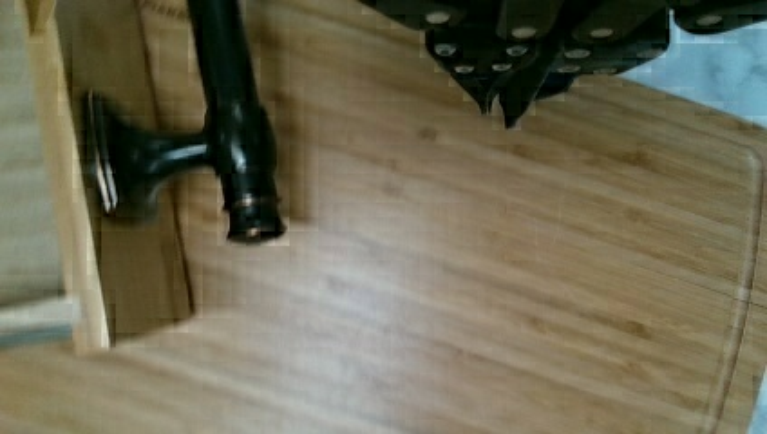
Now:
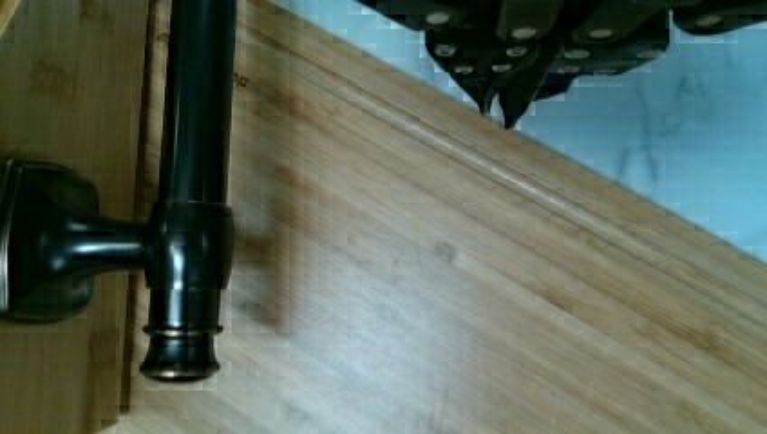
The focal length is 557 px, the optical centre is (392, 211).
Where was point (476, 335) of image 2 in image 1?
[464, 192]
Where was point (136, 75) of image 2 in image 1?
[139, 34]
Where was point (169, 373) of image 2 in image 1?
[253, 230]
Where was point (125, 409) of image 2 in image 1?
[193, 309]
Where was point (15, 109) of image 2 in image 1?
[81, 52]
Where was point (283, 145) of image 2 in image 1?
[275, 73]
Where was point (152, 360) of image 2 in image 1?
[235, 228]
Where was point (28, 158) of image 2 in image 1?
[97, 92]
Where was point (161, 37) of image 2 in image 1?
[146, 4]
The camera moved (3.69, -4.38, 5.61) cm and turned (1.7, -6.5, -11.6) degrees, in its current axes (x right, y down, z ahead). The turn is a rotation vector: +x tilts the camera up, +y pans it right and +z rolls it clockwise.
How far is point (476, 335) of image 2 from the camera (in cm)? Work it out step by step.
In image 1: (464, 192)
Lens distortion: small
Corrected for the turn = (464, 192) rotated by (-1.7, 6.5, 11.6) degrees = (530, 230)
Disparity in y = 230 − 335 = -105 px
Pixels from centre = 230 − 211 = 19 px
Depth = (focal length × move down − pixels from centre × move ahead) ÷ disparity = (557 × (-4.38) − 19 × 5.61) ÷ (-105) = (-2439.66 − 106.59) ÷ (-105) = -2546.25 ÷ (-105) = 24.2 cm
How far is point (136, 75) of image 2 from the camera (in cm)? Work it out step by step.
In image 1: (139, 34)
Lens distortion: small
Corrected for the turn = (139, 34) rotated by (-1.7, 6.5, 11.6) degrees = (250, 20)
Disparity in x = 250 − 136 = 114 px
Pixels from centre = 250 − 392 = -142 px
Depth = (focal length × move right − pixels from centre × move ahead) ÷ disparity = (557 × 3.69 − (-142) × 5.61) ÷ 114 = (2055.33 − (-796.62)) ÷ 114 = 2851.95 ÷ 114 = 25.0 cm
